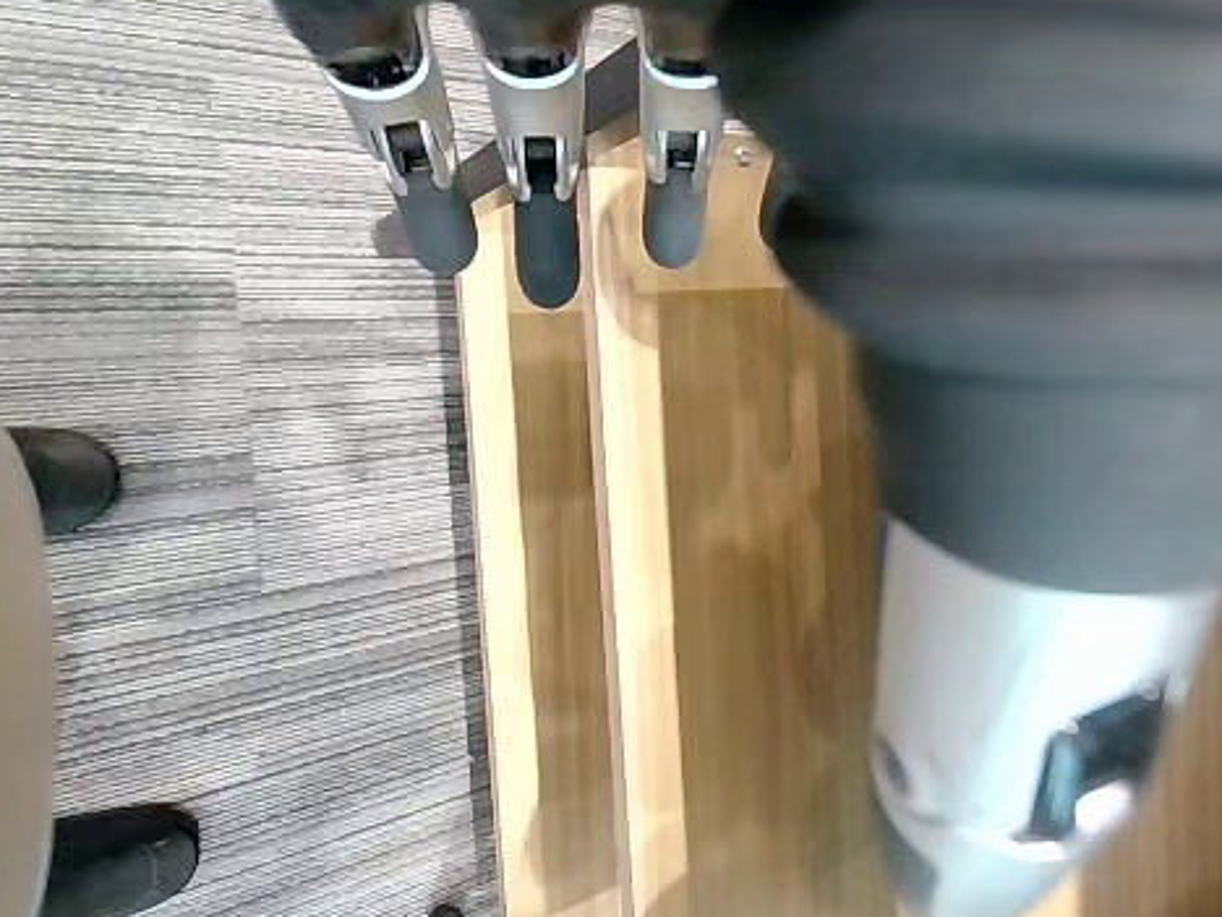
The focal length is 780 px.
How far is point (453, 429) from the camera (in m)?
0.578
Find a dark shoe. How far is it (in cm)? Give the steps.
Pixel: (74, 471)
Endpoints: (56, 430), (90, 520)
Apparent size = √((90 − 56)² + (520 − 430)²) = 96 px
Physical size ≈ 5.4 cm
Depth = focal length × physical size / apparent size = 780 × 5.4 / 96 = 43.9 cm
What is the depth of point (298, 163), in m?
0.524
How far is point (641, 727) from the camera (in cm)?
33.1
